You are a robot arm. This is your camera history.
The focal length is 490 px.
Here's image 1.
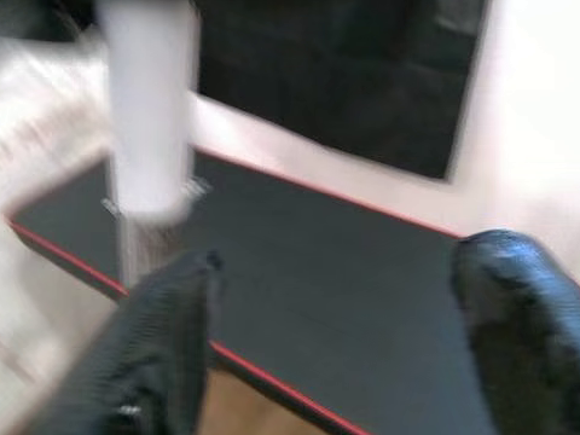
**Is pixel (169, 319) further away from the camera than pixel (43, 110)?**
No.

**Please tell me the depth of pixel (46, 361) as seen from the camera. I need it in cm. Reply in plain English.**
The depth is 100.9 cm.

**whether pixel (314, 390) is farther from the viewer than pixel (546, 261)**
Yes.

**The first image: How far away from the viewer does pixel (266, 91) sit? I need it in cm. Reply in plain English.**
93.6 cm or so.

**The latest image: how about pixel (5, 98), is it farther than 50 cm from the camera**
Yes.

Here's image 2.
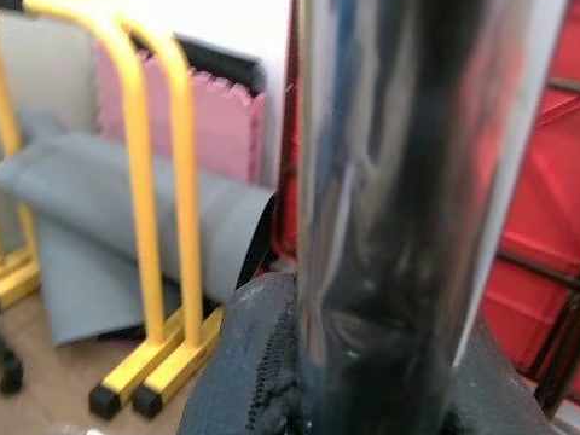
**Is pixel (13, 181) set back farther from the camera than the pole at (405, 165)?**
Yes.

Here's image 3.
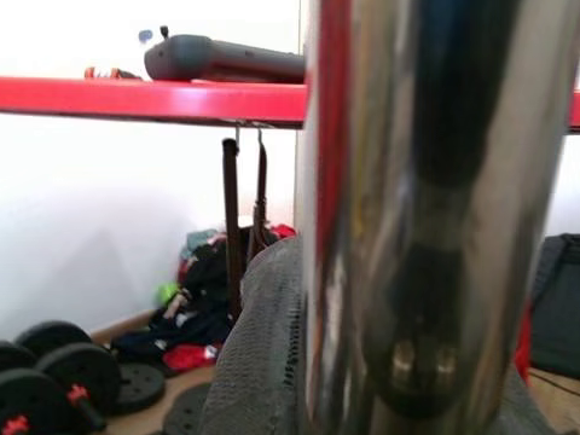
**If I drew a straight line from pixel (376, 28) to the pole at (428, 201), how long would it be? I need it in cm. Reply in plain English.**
2.0 cm or so.

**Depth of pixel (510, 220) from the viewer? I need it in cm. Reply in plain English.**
5.8 cm.

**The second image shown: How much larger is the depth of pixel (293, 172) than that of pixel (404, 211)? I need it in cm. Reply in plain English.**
By about 98.5 cm.

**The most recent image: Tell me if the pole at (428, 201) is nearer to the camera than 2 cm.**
No.

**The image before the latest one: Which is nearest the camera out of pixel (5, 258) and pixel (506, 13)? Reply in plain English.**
Pixel (506, 13) is closer.

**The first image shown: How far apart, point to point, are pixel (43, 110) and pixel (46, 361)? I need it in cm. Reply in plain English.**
Best guess: 51.6 cm.

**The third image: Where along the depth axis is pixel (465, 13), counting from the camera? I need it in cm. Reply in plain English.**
I'd say 4.9 cm.

